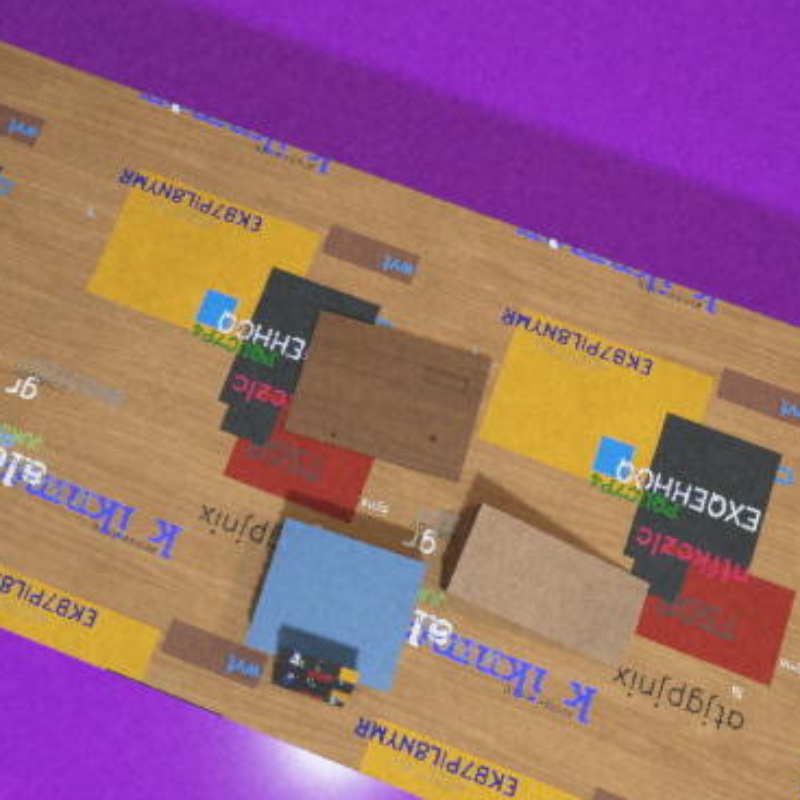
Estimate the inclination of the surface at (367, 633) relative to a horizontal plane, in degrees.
0

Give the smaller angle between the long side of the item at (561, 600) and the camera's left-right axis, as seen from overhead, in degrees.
23

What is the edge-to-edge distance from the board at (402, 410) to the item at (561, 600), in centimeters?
2.4

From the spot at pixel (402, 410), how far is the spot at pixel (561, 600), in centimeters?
21.5

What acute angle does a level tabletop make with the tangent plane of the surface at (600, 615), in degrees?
18

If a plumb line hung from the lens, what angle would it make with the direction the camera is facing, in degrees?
10

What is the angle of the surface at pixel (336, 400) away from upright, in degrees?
90

